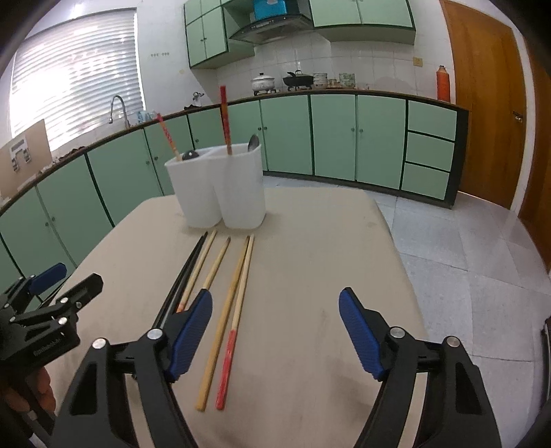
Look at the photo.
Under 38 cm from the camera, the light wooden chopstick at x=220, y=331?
Yep.
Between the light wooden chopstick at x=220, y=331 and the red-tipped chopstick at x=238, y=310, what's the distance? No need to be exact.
3 cm.
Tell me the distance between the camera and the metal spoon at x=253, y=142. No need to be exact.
29 cm.
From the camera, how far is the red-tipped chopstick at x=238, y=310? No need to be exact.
20 cm.
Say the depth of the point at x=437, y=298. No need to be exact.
68 cm.
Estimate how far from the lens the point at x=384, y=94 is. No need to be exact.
104 cm.
